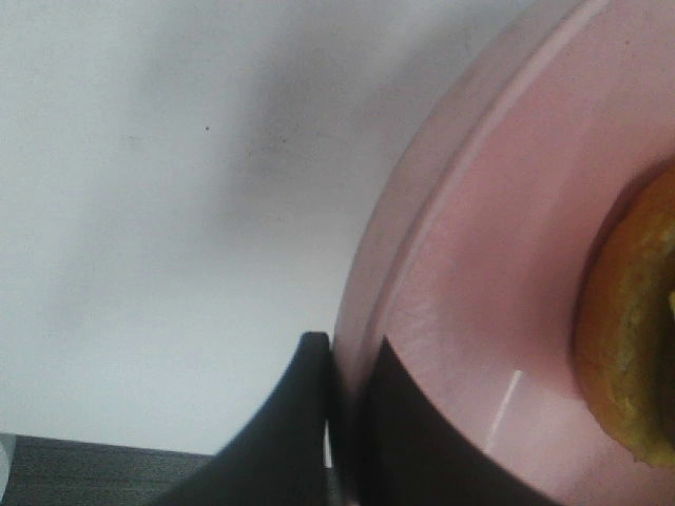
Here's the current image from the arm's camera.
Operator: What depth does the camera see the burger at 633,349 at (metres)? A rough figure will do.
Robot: 0.13 metres.
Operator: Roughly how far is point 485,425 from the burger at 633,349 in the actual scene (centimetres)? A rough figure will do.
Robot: 4 centimetres.
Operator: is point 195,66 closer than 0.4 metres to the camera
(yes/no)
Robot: Yes.
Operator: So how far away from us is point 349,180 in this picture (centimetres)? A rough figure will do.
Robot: 21 centimetres.
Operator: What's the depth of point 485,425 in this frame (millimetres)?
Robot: 137 millimetres.
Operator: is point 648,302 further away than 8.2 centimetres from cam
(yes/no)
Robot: Yes.
